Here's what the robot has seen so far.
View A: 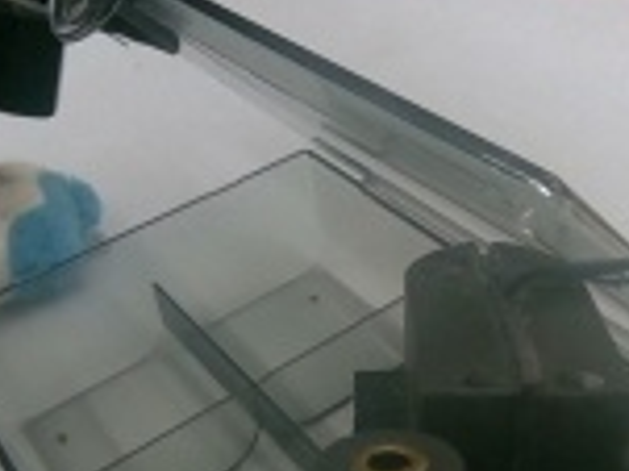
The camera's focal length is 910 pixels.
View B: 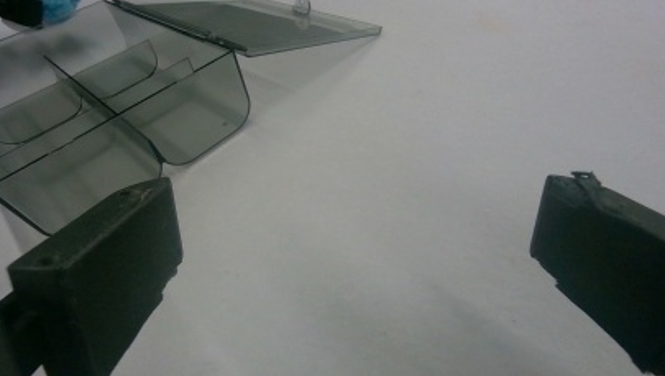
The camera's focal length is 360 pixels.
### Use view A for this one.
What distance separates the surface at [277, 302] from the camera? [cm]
30.4 centimeters

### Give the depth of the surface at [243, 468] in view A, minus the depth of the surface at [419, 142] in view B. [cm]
6.2 centimeters

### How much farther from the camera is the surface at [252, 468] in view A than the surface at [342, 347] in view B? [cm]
12.6 centimeters

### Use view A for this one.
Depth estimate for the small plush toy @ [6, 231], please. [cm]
31.4 centimeters

